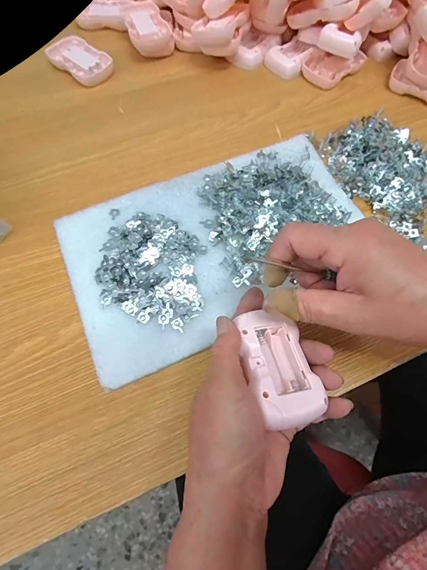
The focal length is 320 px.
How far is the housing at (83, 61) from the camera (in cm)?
43.4
